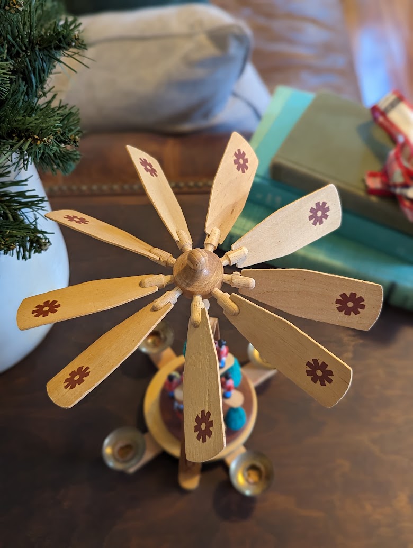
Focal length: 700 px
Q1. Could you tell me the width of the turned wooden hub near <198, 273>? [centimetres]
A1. About 3.0 centimetres.

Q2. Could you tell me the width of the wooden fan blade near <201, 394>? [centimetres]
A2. About 2.1 centimetres.

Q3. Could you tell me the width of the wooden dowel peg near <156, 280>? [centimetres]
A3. About 0.8 centimetres.

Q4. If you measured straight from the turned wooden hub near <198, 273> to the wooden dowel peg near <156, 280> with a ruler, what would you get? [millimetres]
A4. About 30 millimetres.

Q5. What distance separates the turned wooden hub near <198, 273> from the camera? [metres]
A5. About 0.416 metres.

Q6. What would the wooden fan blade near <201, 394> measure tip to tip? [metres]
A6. About 0.087 metres.

